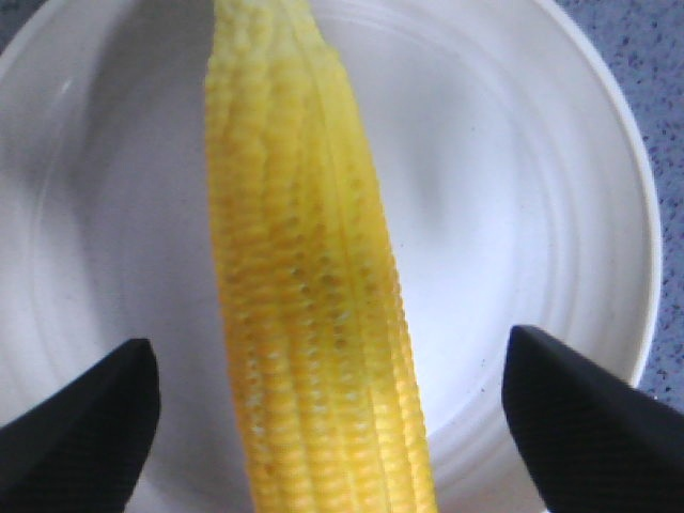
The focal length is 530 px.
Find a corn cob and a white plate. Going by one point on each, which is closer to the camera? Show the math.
Corn cob: pixel (319, 344), depth ~ 11.0 cm
White plate: pixel (518, 192), depth ~ 16.7 cm
Comparison: 11.0 < 16.7
Closer to the camera: corn cob
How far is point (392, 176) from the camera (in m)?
0.167
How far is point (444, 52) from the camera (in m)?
0.162
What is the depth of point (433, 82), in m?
0.164
